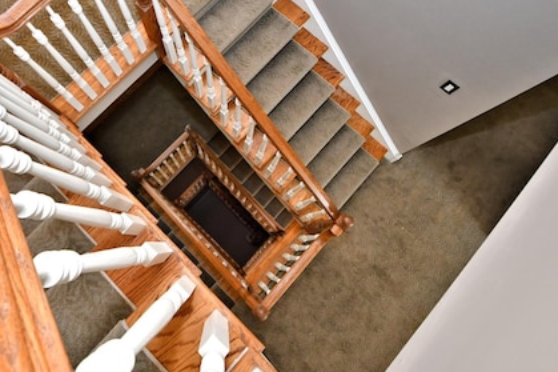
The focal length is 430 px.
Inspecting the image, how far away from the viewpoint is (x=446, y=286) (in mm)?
3376

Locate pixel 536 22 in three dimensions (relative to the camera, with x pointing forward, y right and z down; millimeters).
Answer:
(2059, 1154, -753)

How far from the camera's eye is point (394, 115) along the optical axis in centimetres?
327

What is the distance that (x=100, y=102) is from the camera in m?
2.10

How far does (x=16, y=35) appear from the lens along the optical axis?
6.50ft

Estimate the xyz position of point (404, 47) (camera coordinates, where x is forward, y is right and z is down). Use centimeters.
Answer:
(266, 75, -85)

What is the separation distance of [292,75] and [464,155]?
1.61 metres

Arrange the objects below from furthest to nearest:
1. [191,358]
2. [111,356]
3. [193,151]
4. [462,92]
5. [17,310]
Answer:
[193,151]
[462,92]
[191,358]
[111,356]
[17,310]

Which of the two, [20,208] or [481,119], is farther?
[481,119]

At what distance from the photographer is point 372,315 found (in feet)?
10.7

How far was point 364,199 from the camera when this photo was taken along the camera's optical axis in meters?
3.51

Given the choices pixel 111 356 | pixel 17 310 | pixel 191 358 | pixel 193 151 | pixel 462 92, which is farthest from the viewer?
pixel 193 151

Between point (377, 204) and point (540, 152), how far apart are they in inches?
51.4

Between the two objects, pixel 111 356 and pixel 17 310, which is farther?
pixel 111 356

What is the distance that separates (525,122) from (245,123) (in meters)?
2.44

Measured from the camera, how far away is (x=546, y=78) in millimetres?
2344

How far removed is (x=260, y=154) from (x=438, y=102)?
124 centimetres

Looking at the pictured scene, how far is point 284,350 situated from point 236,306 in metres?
0.44

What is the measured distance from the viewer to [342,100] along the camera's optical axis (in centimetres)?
338

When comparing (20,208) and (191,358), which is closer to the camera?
(20,208)

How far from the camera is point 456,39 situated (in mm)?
2396

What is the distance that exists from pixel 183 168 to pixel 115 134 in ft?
2.14

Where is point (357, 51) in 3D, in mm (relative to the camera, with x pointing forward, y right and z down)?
(2967, 529, -930)
